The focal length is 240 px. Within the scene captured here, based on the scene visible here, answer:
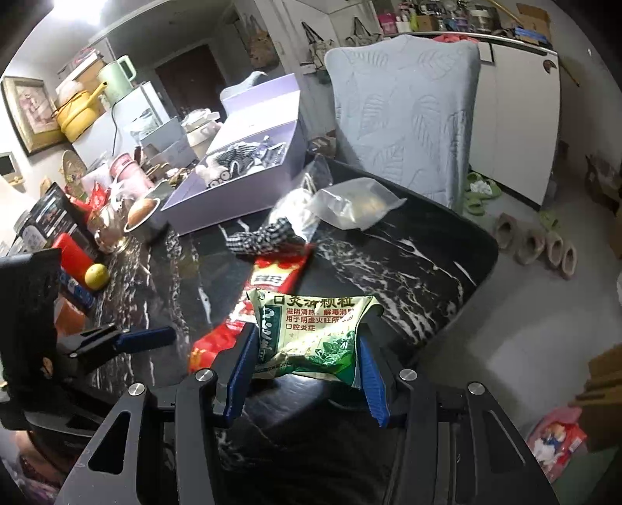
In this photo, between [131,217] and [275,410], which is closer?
[275,410]

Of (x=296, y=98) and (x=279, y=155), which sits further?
(x=296, y=98)

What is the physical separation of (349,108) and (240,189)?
0.454 m

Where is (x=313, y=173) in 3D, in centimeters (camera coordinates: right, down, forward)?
(0.8, -11.0, 27.3)

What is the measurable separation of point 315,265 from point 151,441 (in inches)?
7.85

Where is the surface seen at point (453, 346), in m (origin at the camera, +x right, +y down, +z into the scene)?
(0.569, 0.316, 0.767)

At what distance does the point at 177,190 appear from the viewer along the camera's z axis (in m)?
0.376

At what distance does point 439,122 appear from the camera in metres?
0.368

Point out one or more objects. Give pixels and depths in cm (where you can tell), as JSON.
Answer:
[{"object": "grey covered chair", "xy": [404, 113], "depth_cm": 42.5}, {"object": "lemon", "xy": [96, 275]}, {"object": "egg", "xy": [143, 214], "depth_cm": 36.6}, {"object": "red bottle", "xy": [74, 248]}]

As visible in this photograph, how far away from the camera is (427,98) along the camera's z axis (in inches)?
14.29

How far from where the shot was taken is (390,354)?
0.089 m

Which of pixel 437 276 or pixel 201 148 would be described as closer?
pixel 437 276

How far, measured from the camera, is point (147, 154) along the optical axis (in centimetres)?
61.4

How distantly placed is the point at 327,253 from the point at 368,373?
15.8cm

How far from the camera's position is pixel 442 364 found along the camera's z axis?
0.740 m

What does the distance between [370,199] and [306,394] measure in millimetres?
182

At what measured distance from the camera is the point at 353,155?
59.7 centimetres

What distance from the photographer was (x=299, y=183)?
10.97 inches
